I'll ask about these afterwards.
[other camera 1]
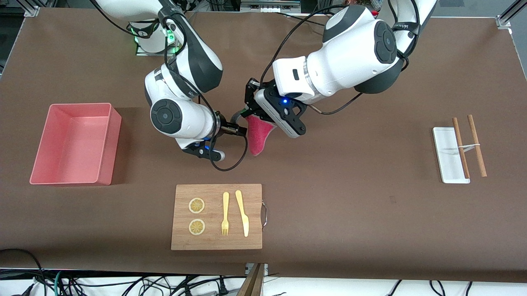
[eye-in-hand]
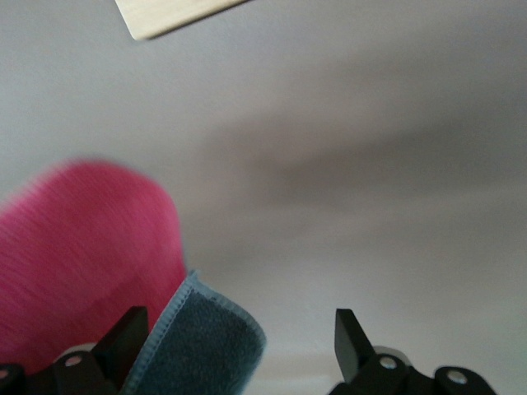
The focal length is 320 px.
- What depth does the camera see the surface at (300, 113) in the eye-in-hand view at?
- Roughly 31.8 centimetres from the viewpoint.
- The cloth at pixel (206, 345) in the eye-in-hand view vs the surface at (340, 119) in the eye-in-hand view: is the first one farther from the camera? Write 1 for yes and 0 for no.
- 0
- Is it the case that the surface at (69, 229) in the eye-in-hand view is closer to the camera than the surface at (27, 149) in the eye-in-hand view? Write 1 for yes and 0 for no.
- 1
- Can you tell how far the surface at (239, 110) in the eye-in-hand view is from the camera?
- 32.4 centimetres.
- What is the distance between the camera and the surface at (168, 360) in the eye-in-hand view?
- The surface at (168, 360) in the eye-in-hand view sits about 14.1 centimetres away.
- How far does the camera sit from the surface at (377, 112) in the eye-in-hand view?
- It's roughly 30.8 centimetres from the lens.
